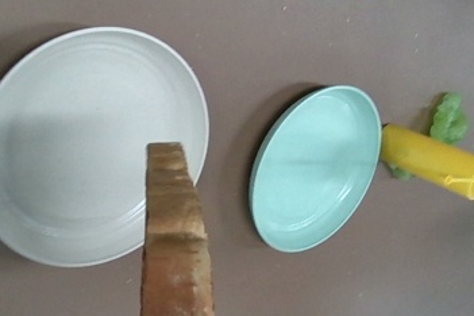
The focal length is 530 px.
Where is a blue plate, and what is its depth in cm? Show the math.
Pixel: (316, 160)
Edge pixels: (274, 247), (354, 88)
Apparent size = √((354 - 274)² + (247 - 88)²) = 178 px
Actual size ≈ 20.1 cm
Depth = focal length · actual size / apparent size = 530 · 20.1 / 178 = 59.8 cm
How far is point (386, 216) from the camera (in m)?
0.773
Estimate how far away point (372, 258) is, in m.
0.795
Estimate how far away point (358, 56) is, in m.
0.595
